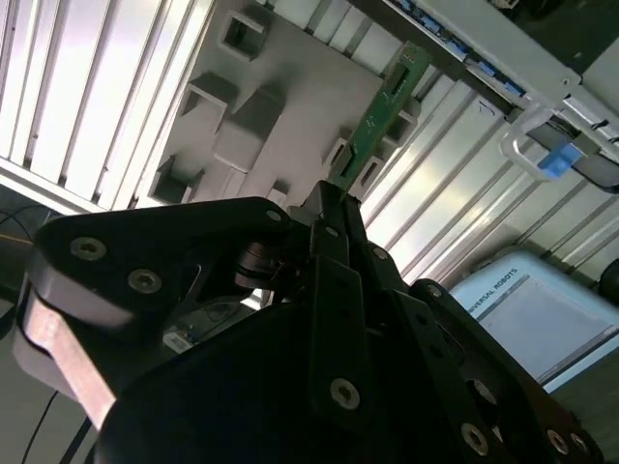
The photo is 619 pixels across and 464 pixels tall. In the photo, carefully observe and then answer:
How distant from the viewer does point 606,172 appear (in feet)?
0.746

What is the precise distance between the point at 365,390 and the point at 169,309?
0.040 metres

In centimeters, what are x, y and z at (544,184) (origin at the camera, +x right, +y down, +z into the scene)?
(24.8, -4.7, 39.9)

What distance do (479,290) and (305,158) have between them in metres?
0.243

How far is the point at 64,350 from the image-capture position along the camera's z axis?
72 millimetres

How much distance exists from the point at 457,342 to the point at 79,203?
46.4 cm

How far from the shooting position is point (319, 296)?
8.6 cm

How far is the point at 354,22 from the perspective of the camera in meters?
0.334

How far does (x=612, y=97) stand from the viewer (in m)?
0.198

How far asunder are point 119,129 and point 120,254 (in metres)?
0.377

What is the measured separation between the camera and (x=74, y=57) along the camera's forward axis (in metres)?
0.364

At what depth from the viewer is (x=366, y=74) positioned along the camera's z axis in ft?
1.151

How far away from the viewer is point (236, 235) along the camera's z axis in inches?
4.04

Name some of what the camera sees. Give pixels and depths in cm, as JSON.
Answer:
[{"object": "ram", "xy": [378, 107], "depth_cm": 16.7}]

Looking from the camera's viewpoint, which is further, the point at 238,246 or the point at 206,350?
the point at 238,246

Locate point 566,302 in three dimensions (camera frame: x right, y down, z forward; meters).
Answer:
(0.303, 0.086, 0.446)

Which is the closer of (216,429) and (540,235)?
(216,429)
